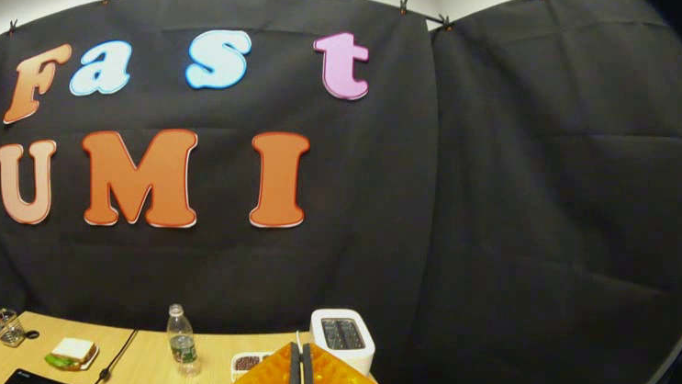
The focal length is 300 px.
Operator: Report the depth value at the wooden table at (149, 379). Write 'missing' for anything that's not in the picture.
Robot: 42.9 cm
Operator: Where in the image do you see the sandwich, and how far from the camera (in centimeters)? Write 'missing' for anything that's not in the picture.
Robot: (72, 353), 37.1 cm
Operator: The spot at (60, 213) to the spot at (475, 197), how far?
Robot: 125.8 cm
